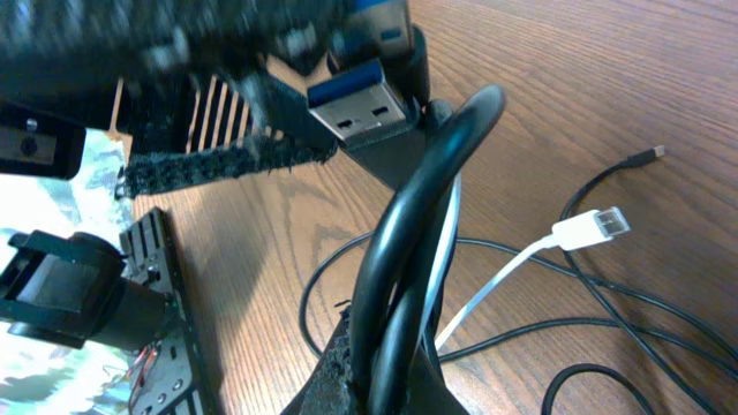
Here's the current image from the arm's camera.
### Checking: how far is the spot at pixel (x=707, y=347) from my camera right now?
225 mm.

### What's the depth of the spot at pixel (x=630, y=29) in this frame?
380 mm.

### From where this photo was taken, how far away is the spot at pixel (x=144, y=302)?
372 mm.

### please estimate depth for the spot at pixel (x=25, y=111)
107 mm.

### Estimate the camera's range to the spot at pixel (x=78, y=249).
312 mm.

### depth from camera for the spot at pixel (x=616, y=54)
369 mm.

### Let me know the depth of the spot at pixel (x=595, y=246).
282 mm.

### Give the 3D distance separating the spot at pixel (x=595, y=246) and the spot at pixel (x=707, y=347).
86 mm.

